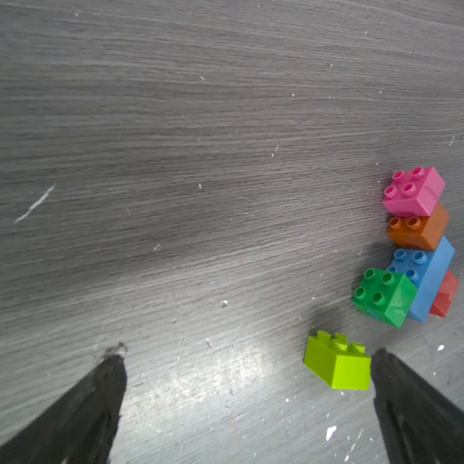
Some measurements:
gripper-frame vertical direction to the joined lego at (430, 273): Down.
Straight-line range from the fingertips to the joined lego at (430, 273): 170 mm.
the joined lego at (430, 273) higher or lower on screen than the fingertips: Higher.
